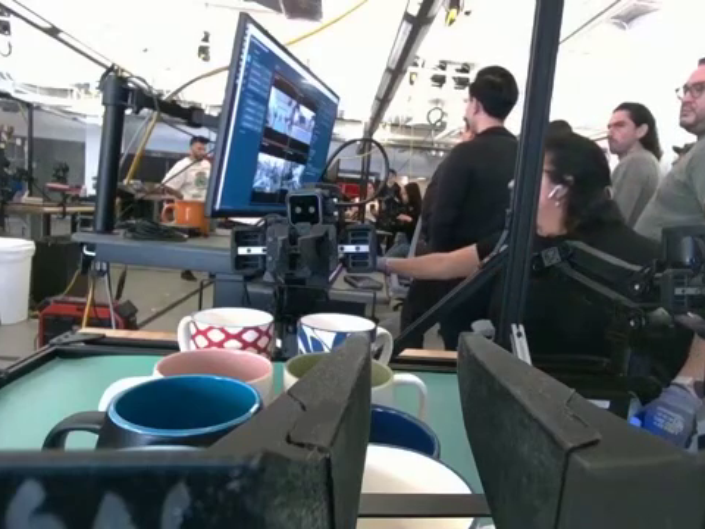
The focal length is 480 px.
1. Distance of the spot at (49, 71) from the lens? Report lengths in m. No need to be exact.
~4.61m
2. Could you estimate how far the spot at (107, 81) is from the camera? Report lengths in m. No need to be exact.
~1.13m
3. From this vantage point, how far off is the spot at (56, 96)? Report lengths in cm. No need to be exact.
~470cm
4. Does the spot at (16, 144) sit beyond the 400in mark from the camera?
No
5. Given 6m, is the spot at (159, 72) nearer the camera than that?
Yes
